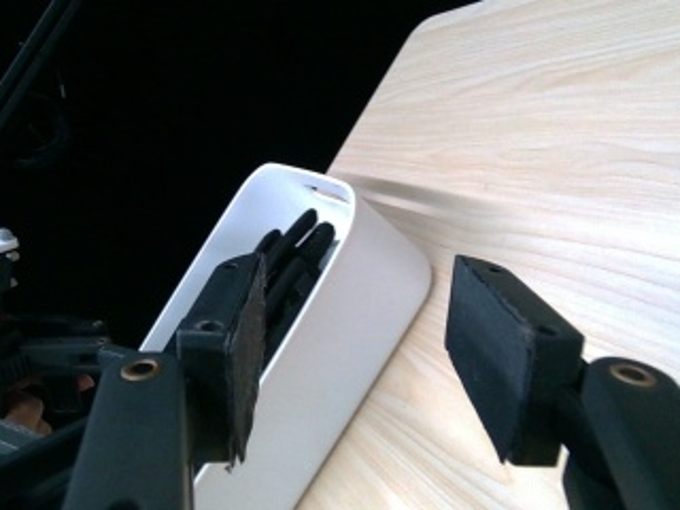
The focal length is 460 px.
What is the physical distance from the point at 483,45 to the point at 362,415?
0.349 metres

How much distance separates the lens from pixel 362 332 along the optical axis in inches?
11.85

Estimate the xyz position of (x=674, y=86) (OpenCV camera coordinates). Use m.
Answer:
(0.194, -0.098, 0.279)

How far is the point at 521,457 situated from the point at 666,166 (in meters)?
0.246

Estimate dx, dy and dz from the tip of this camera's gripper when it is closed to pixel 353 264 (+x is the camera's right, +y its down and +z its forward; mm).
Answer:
(6, -1, 166)

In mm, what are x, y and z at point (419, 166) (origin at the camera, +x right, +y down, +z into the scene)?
(70, -79, 418)

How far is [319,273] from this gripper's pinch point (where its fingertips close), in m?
0.212

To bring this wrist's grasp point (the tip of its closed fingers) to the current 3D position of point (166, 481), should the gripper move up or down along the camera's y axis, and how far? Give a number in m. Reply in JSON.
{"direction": "down", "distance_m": 0.018}

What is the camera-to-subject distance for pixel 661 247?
24.0 cm

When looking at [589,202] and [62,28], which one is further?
[62,28]

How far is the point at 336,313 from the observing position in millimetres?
282

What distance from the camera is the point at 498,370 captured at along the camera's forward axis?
8.3 centimetres

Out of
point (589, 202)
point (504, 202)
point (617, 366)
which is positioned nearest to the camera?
point (617, 366)

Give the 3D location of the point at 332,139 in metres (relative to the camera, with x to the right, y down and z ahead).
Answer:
(-0.019, -0.278, 1.110)

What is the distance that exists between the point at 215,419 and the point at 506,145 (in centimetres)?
33.3

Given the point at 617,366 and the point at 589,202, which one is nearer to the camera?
the point at 617,366

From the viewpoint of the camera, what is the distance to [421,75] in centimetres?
49.1

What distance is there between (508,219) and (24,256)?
93.5cm

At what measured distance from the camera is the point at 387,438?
0.987ft

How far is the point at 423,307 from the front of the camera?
333 millimetres

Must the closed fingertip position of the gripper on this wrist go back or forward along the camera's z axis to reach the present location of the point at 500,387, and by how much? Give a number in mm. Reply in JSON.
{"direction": "back", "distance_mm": 31}

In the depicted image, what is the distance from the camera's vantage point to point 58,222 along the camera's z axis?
90.0 cm

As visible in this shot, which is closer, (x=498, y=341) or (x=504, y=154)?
(x=498, y=341)

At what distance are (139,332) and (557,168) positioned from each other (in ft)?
3.172

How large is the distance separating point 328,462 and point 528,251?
0.197m

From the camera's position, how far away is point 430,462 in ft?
0.895

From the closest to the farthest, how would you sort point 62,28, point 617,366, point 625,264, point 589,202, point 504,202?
point 617,366
point 625,264
point 589,202
point 504,202
point 62,28
